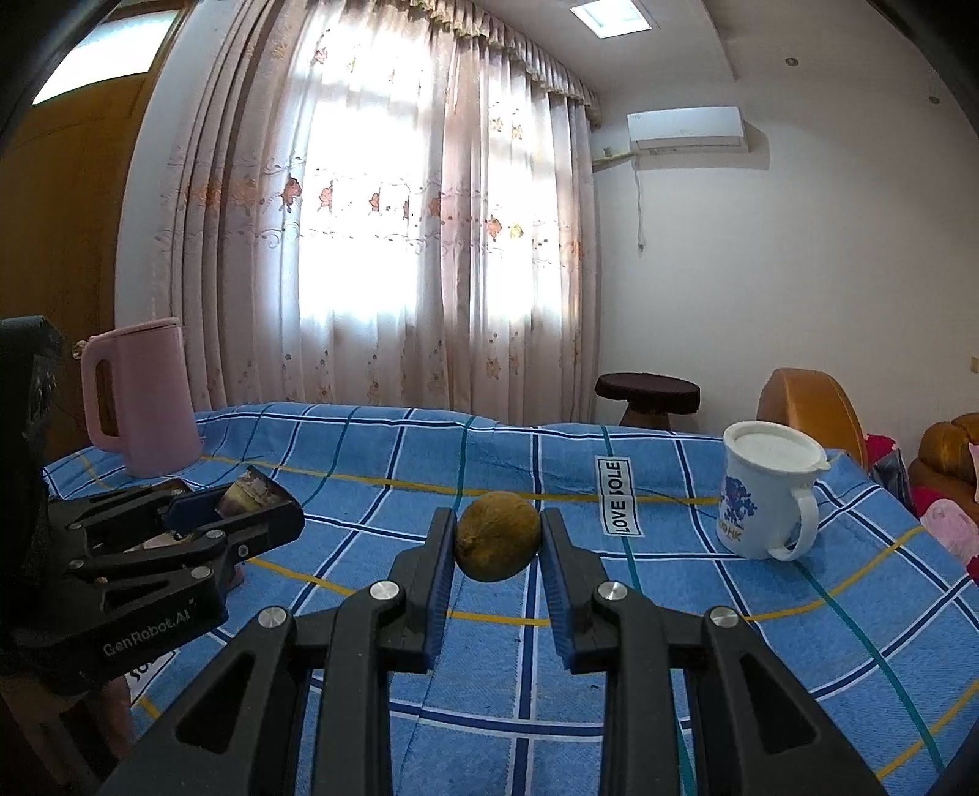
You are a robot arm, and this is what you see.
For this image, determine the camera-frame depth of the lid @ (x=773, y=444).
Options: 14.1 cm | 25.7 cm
25.7 cm
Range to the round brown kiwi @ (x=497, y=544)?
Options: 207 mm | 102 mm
102 mm
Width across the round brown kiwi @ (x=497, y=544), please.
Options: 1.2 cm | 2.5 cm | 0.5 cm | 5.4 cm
2.5 cm
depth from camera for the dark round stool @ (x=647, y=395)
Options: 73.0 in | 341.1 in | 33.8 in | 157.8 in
73.0 in
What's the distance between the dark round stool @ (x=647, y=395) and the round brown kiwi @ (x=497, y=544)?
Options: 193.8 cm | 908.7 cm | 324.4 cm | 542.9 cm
193.8 cm
